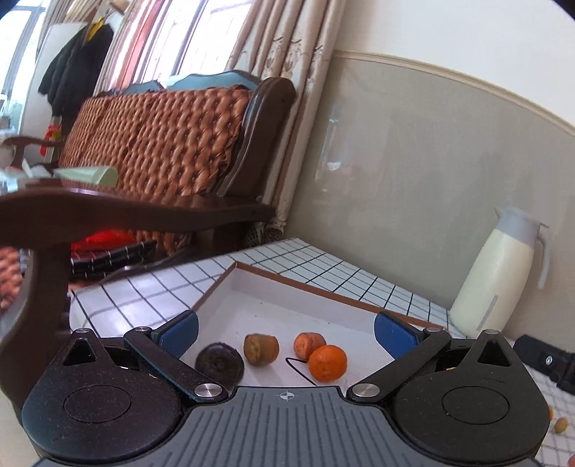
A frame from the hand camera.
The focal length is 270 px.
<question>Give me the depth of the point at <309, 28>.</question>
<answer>0.568 meters</answer>
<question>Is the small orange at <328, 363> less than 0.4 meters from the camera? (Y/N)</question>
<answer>Y</answer>
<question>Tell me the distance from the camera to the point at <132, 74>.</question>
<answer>1.317 meters</answer>
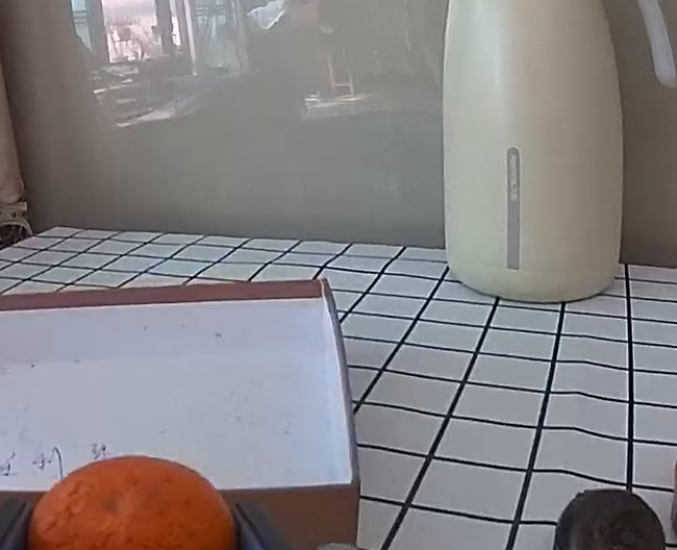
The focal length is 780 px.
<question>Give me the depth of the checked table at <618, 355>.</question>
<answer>0.448 meters</answer>
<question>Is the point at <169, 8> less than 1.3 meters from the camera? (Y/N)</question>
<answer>Y</answer>
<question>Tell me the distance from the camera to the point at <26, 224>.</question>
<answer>0.817 meters</answer>
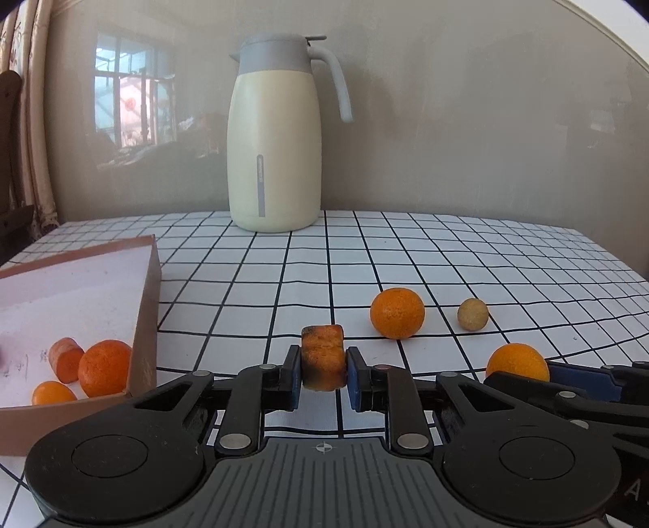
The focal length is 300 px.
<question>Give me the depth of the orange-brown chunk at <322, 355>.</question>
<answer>0.137 meters</answer>
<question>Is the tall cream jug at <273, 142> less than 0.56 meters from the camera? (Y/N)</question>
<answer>Y</answer>
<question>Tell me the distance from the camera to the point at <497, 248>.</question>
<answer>0.381 meters</answer>
